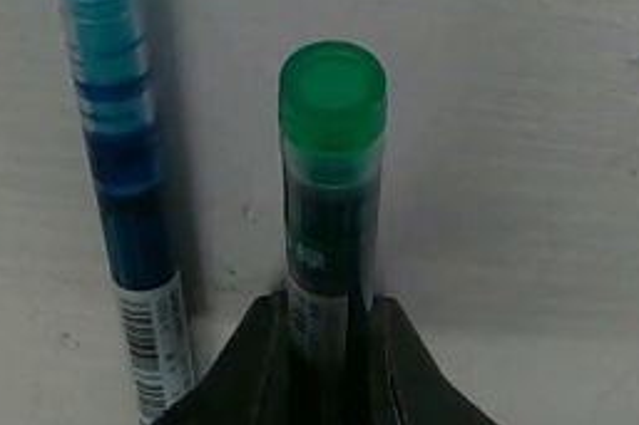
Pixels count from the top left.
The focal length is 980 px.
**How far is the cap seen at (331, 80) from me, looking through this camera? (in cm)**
Around 9.2 cm

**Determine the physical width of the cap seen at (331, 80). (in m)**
Around 0.010 m

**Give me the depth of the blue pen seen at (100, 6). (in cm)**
Around 11.3 cm

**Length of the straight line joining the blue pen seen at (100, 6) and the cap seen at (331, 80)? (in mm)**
Around 36 mm

